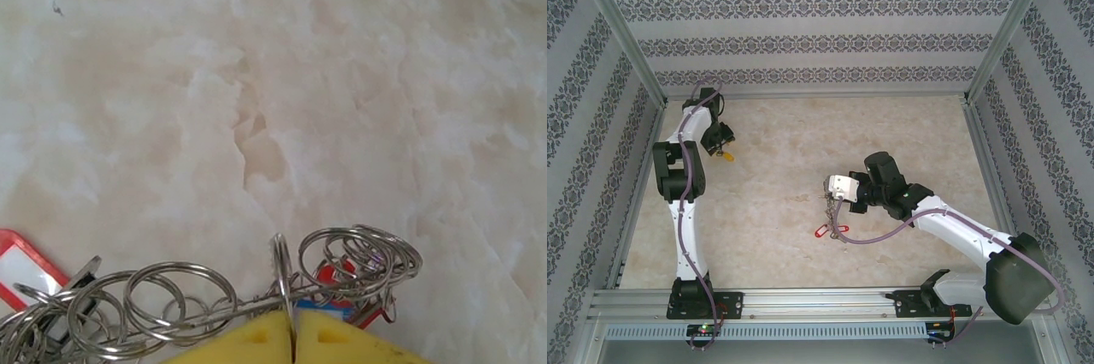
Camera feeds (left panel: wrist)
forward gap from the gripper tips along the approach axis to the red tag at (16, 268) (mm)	91
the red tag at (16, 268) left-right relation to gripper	left
